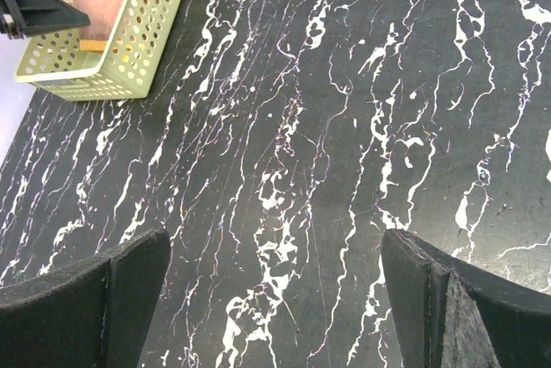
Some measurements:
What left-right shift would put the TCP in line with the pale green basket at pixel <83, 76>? 0.257 meters to the left
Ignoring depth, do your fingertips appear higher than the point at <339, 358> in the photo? yes
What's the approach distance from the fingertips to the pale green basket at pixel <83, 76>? approximately 0.334 meters
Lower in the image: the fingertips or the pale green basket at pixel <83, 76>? the fingertips
